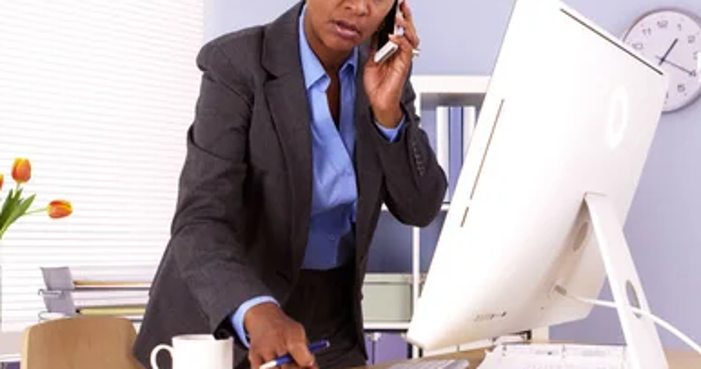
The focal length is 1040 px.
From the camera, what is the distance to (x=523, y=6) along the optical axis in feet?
3.71

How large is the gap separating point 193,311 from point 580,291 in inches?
23.2

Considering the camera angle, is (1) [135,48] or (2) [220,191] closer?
(2) [220,191]

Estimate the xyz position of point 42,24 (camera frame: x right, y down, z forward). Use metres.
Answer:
(-1.08, -0.56, 3.71)

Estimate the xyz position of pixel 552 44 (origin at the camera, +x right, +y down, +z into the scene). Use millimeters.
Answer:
(227, -157, 1162)

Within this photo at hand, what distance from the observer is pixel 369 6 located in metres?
1.66

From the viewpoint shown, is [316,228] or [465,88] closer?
[316,228]

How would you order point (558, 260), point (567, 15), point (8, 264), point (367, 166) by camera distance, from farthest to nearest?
1. point (8, 264)
2. point (367, 166)
3. point (558, 260)
4. point (567, 15)

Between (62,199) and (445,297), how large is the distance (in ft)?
9.02

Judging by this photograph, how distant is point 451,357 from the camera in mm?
1920

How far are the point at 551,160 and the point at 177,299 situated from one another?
26.5 inches

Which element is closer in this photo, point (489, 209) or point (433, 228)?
point (489, 209)

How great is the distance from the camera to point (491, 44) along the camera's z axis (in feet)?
13.7

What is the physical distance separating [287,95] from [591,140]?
0.53 m

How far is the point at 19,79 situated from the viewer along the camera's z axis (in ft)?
11.9

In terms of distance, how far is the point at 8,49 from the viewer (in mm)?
3592

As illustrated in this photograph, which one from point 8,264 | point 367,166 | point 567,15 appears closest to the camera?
point 567,15

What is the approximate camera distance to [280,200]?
1646 millimetres

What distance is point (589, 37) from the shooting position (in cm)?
124

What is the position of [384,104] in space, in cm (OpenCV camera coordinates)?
(5, -13, 166)

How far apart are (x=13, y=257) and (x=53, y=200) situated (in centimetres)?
25

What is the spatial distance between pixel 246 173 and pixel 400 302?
2145mm

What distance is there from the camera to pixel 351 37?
1.68 meters
